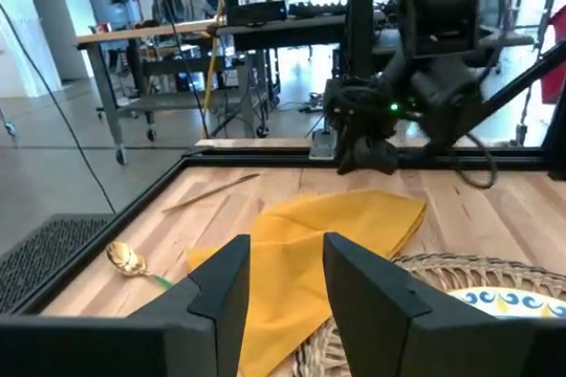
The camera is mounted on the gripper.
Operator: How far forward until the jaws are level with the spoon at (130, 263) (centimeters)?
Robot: 30.2
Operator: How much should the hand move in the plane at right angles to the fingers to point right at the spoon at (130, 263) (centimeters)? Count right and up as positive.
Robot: (-18.4, -19.3)
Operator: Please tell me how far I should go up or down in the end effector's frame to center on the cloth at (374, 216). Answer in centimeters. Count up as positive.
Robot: -14.4
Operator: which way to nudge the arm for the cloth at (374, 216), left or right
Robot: right
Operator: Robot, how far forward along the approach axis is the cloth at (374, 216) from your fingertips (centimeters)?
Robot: 35.1
